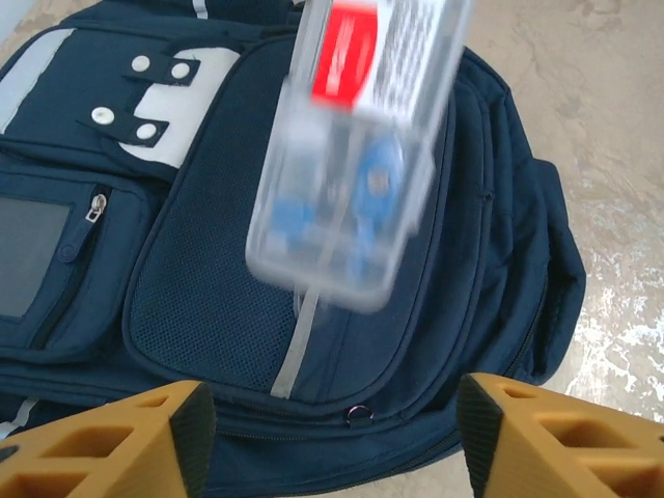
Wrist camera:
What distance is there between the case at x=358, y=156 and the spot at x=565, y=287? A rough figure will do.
177 mm

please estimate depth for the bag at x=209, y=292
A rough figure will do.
220 mm

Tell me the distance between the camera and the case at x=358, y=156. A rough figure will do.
101 mm

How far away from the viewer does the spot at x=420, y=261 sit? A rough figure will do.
205 mm

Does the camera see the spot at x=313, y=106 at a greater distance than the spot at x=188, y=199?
nope

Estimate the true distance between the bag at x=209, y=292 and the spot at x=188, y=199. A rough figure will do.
61 mm

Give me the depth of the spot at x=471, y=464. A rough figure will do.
86 mm

